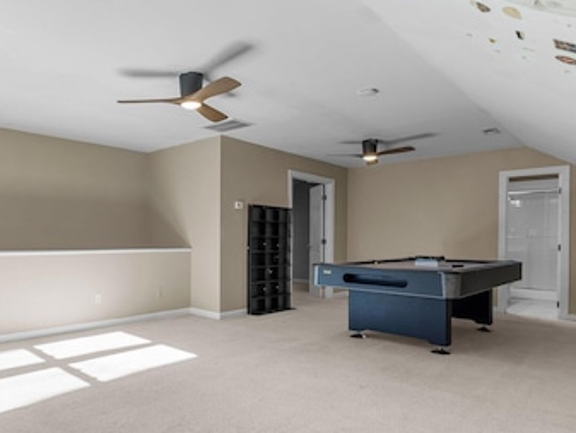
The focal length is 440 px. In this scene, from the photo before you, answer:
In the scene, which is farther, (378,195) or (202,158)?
(378,195)

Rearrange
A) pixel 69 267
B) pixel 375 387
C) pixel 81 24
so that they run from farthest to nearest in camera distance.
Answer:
pixel 69 267 → pixel 375 387 → pixel 81 24

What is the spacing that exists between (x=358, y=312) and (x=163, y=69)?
10.3 feet

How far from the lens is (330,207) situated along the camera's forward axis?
27.0ft

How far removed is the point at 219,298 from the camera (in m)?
5.76

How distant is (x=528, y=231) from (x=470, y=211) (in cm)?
264

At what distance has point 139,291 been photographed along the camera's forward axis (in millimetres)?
5359

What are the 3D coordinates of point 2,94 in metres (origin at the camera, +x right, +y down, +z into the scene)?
(-2.77, -1.19, 3.85)

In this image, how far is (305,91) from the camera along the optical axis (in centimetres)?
427

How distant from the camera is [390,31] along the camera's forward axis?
3.14 m

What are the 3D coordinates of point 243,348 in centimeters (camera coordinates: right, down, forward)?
(-46, 129, 422)

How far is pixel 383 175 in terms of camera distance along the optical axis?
8.33 m

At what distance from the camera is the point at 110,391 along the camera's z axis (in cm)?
282

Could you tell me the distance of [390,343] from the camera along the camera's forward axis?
4677mm

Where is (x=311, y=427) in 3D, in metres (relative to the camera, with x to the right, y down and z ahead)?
(0.11, 1.20, 2.52)

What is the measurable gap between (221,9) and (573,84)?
204 cm

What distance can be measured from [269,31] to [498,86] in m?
1.78

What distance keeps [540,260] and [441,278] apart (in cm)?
622

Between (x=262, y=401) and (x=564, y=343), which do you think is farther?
(x=564, y=343)

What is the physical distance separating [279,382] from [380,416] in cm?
80

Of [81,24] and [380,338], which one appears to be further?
[380,338]

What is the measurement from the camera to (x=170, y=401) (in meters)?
2.73

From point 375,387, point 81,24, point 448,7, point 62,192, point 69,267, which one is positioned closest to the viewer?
point 448,7
